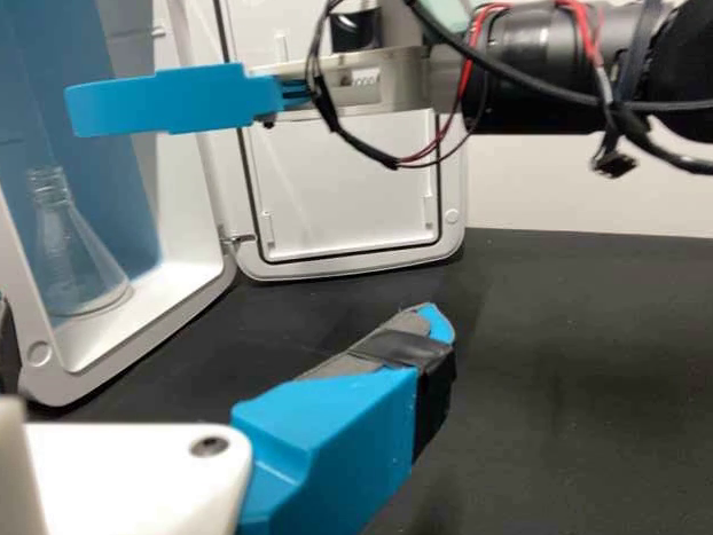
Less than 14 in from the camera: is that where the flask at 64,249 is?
nope
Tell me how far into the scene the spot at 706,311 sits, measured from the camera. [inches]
18.0
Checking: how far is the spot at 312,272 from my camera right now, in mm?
593
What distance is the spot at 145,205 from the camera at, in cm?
58.7
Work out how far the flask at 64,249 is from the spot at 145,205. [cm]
9.9
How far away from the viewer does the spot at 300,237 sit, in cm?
59.2
